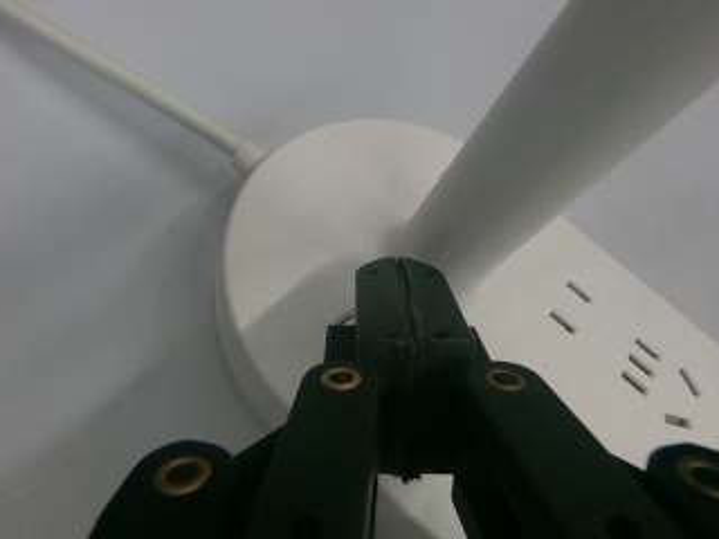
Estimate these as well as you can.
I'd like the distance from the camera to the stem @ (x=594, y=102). 2.6 inches.
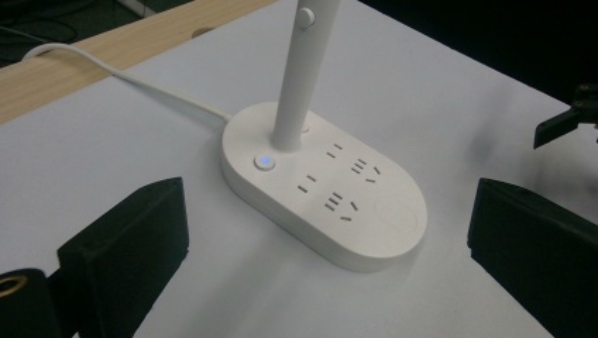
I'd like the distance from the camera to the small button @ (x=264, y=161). 9.3 inches.
